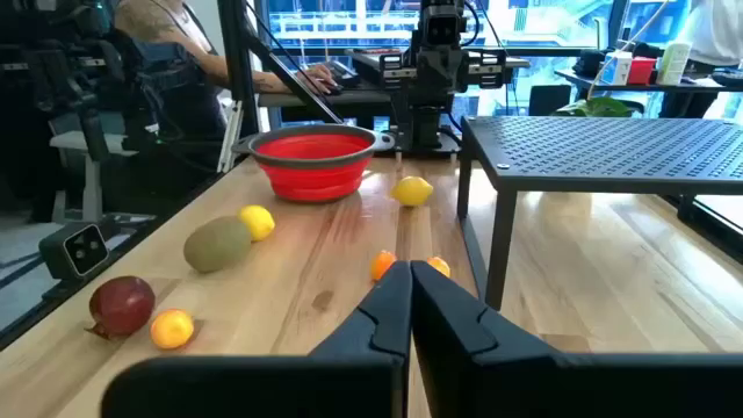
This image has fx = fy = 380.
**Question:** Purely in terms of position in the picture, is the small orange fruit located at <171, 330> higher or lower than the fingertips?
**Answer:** In the picture, the small orange fruit located at <171, 330> appears lower than the fingertips.

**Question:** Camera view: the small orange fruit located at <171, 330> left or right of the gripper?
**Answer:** To line up with the small orange fruit located at <171, 330>, the gripper must shift left.

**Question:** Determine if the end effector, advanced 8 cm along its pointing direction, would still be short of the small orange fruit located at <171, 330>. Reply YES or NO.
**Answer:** YES

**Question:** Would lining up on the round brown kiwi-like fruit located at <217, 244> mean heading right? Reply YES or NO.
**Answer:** NO

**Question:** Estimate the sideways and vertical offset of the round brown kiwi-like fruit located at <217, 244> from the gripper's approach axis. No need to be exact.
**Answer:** In the end effector's frame, pointing the fingers straight at the round brown kiwi-like fruit located at <217, 244> calls for a shift of 18 cm to the left and 12 cm down.

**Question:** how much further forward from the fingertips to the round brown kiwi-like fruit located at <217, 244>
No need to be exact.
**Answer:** Measured along the approach axis, the fingertips are short of the round brown kiwi-like fruit located at <217, 244> by 26 cm.

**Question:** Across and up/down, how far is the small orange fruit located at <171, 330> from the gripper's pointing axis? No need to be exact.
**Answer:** In the gripper frame, pointing the fingers straight at the small orange fruit located at <171, 330> calls for a shift of 18 cm to the left and 14 cm down.

